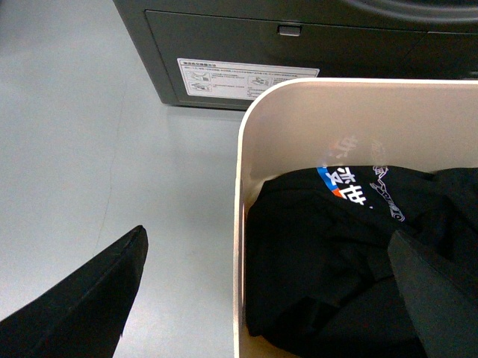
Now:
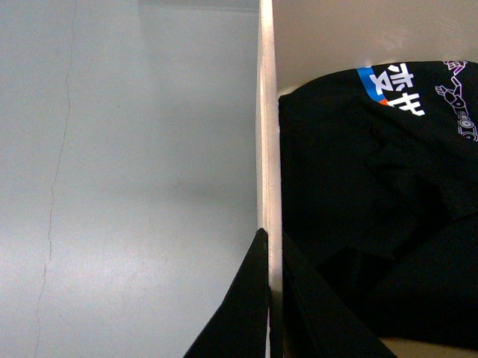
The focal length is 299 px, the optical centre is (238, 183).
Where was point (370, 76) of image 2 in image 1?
[326, 173]
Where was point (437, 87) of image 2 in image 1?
[371, 184]
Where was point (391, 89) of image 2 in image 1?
[342, 182]
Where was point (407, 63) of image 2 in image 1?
[350, 166]
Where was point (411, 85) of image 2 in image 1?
[354, 180]
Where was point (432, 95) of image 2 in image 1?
[368, 188]
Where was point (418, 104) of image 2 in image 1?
[361, 192]
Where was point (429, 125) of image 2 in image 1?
[366, 211]
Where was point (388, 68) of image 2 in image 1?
[337, 169]
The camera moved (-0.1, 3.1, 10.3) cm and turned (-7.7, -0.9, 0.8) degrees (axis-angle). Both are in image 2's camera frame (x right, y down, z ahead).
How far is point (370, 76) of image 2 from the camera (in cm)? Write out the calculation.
Same point in image 1: (326, 173)
Lens distortion: small
With the camera's turn undone = (326, 173) rotated by (7.7, 0.9, -0.8) degrees = (332, 131)
Shift in y = 131 − 76 = 55 px
Pixels from centre = 131 − 183 = -52 px
Depth = (focal length × move down − pixels from centre × move ahead) / shift = (299 × 3.1 − (-52) × 10.3) / 55 = (926.9 − (-535.6)) / 55 = 1462.5 / 55 = 26.6 cm
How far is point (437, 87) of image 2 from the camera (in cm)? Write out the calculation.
Same point in image 1: (371, 184)
Lens distortion: small
With the camera's turn undone = (371, 184) rotated by (7.7, 0.9, -0.8) degrees = (378, 142)
Shift in x = 378 − 437 = -59 px
Pixels from centre = 378 − 238 = 140 px
Depth = (focal length × move right − pixels from centre × move ahead) / shift = (299 × (-0.1) − 140 × 10.3) / (-59) = (-29.9 − 1442) / (-59) = -1471.9 / (-59) = 24.9 cm
